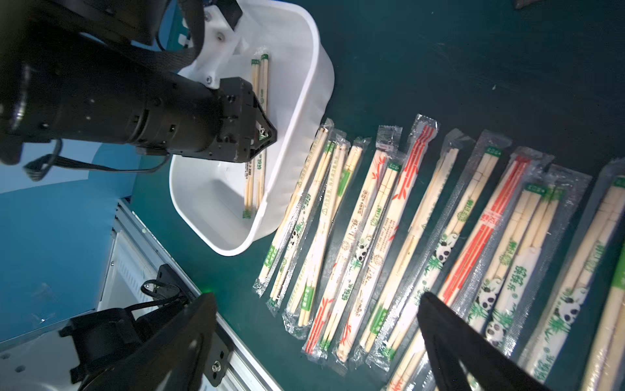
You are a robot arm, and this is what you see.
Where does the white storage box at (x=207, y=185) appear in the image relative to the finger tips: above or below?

above

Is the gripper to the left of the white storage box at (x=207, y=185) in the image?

nope

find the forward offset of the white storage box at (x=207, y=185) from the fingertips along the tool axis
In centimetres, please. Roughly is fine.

22 centimetres

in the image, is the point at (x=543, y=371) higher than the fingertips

nope

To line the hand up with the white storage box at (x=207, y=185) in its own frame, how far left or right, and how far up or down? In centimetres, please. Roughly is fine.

left: 15 centimetres; down: 5 centimetres

